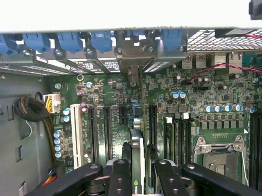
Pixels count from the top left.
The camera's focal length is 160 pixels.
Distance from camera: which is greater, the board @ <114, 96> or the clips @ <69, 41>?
the board

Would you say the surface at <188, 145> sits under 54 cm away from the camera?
yes

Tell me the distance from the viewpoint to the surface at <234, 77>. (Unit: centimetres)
21.5 cm

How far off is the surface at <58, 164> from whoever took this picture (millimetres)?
214 mm

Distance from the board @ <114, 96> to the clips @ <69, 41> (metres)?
0.129 m

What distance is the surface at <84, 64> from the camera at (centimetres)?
14.4 cm

